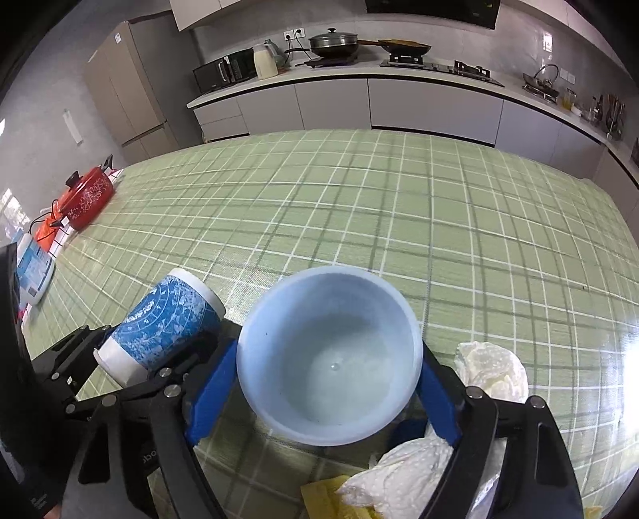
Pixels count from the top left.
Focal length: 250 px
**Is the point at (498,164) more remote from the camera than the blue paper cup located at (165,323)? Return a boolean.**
true

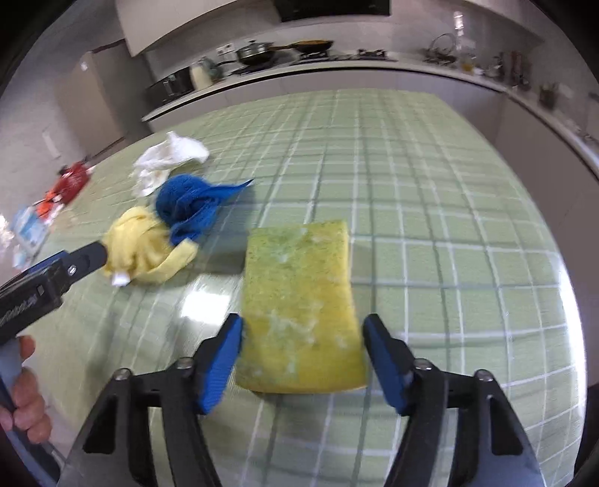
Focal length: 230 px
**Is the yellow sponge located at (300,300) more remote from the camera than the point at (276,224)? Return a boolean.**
false

